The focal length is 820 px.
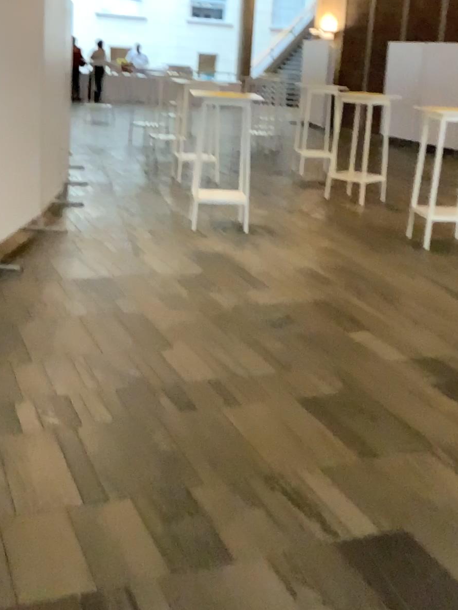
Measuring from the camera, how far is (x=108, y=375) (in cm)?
396

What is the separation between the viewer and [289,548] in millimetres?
2691

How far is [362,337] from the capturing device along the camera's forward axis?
471 centimetres

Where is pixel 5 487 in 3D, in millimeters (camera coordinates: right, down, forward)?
(-779, 631, 2941)

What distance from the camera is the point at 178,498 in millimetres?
2940

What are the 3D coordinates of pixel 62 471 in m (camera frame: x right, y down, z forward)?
(-0.60, 0.60, 3.06)

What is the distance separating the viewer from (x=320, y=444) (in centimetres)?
340

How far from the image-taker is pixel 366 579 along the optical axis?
2.55m

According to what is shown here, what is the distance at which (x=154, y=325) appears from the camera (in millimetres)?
4674

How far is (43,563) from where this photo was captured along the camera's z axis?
8.34 feet

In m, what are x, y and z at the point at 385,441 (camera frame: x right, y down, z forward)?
(0.66, 0.57, 3.46)

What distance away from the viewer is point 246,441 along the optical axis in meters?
3.40
